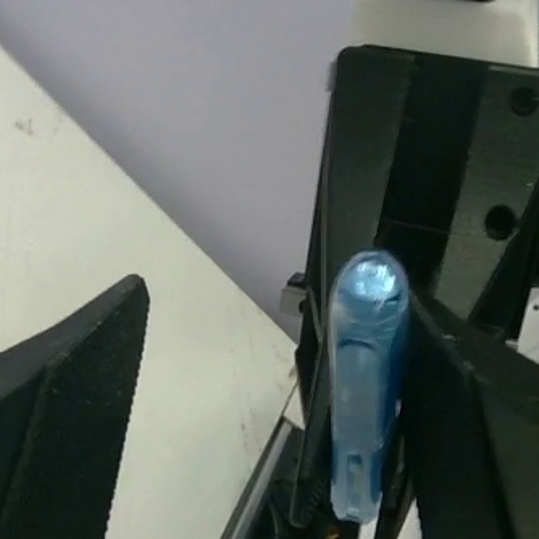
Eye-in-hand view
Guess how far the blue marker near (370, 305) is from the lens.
10.4 cm.
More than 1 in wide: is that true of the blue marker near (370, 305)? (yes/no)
No.
